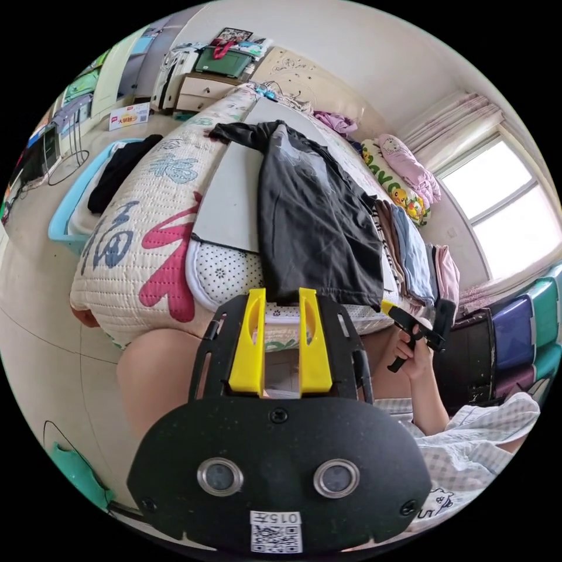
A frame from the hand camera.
how far away is the spot at pixel (288, 231) from the camera in this shot
a. 12.1 cm
b. 6.0 cm
c. 24.4 cm
d. 3.0 cm
=> c.
From where this photo was taken, how far away is the spot at pixel (165, 219)?
a. 35.6 cm
b. 17.4 cm
=> b.
Can you tell me which is farther away, the spot at pixel (429, 300) or the spot at pixel (409, 353)?
a. the spot at pixel (429, 300)
b. the spot at pixel (409, 353)
=> a.
What's the camera's distance to the spot at pixel (412, 187)?
a. 206.4 cm
b. 53.6 cm
c. 105.2 cm
d. 27.3 cm
=> c.
